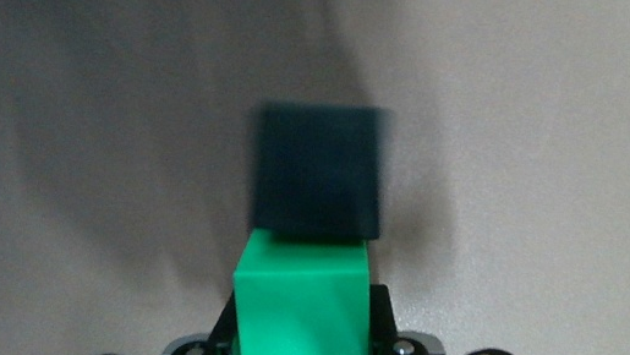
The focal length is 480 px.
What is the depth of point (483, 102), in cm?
15.8
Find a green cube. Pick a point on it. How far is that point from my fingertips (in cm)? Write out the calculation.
Where the fingertips would meet: at (310, 310), depth ~ 16.4 cm
Green cube: at (302, 291), depth ~ 12.5 cm
Forward = object depth - fingertip depth = 12.5 - 16.4 = -3.9 cm
Right of the fingertips ~ 0.0 cm
Down from the fingertips ~ -1.9 cm
Distance = sqrt(forward**2 + right**2 + down**2) = sqrt((-3.9)**2 + 0.0**2 + (-1.9)**2) = 4.3 cm
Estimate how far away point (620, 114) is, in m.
0.160
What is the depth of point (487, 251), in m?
0.162
